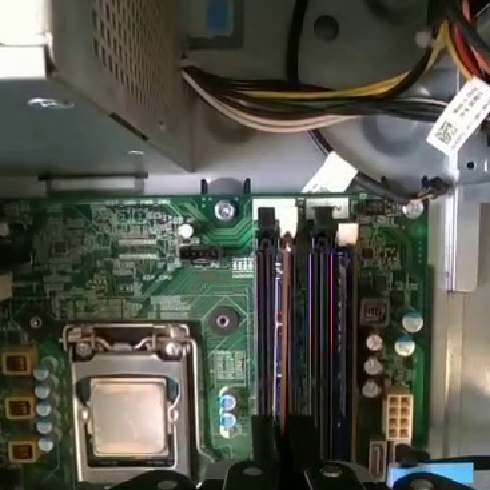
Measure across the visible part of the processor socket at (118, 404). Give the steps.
True size: about 5.0 cm
Opposite edges: (72, 404), (196, 404)
Apparent size = 196 - 72 = 124 px
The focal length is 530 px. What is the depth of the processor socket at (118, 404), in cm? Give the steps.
Distance = focal length * true size / apparent size = 530 * 5.0 / 124 = 21.4 cm
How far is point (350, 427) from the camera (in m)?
0.201
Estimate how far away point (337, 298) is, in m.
0.194
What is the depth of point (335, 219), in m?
0.193
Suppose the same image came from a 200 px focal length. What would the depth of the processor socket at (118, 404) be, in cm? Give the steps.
Distance = focal length * true size / apparent size = 200 * 5.0 / 124 = 8.1 cm
